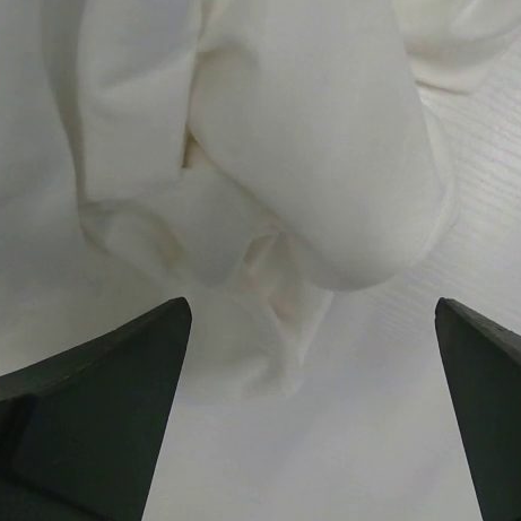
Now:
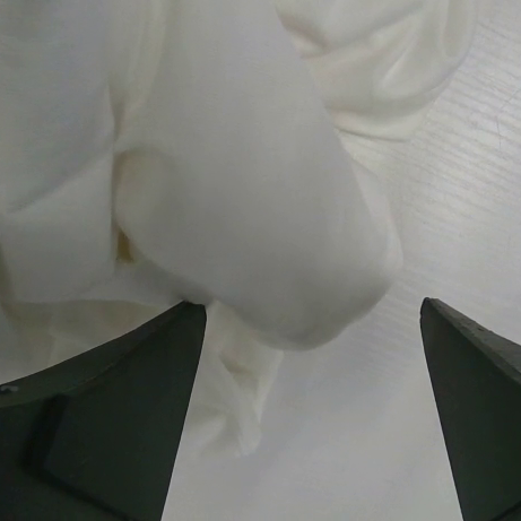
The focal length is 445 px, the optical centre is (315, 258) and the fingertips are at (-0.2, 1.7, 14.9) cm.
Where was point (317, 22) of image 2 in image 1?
out of view
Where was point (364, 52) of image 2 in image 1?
out of view
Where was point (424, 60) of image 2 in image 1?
out of view
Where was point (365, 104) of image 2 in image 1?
[437, 44]
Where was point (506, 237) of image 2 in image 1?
out of view
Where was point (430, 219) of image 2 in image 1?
[487, 177]
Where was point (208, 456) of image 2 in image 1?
[252, 394]
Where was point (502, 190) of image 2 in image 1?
out of view
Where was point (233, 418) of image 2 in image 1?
[276, 359]
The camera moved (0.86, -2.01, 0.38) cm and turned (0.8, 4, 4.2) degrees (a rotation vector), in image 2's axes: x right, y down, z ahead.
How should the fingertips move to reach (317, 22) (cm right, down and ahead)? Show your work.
Match in image 1: out of view, so can't triangulate
Estimated depth ≈ 14.5 cm
Right of the camera = (x - centre x) × depth / focal length = (317 - 315) × 14.5 / 445 = 0.1 cm
Down from the camera = (y - centre y) × depth / focal length = (22 - 258) × 14.5 / 445 = -7.7 cm
Offset = (right, down, depth) - fingertips = (0.1, -7.7, 14.5) - (-0.2, 1.7, 14.9) = (0.3, -9.4, -0.4) cm
Would the fingertips close on that exact spot? no
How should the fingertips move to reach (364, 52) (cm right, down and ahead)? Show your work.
Match in image 1: out of view, so can't triangulate
Estimated depth ≈ 15.4 cm
Right of the camera = (x - centre x) × depth / focal length = (364 - 315) × 15.4 / 445 = 1.7 cm
Down from the camera = (y - centre y) × depth / focal length = (52 - 258) × 15.4 / 445 = -7.1 cm
Offset = (right, down, depth) - fingertips = (1.7, -7.1, 15.4) - (-0.2, 1.7, 14.9) = (1.9, -8.8, 0.5) cm
Would the fingertips close on that exact spot? no
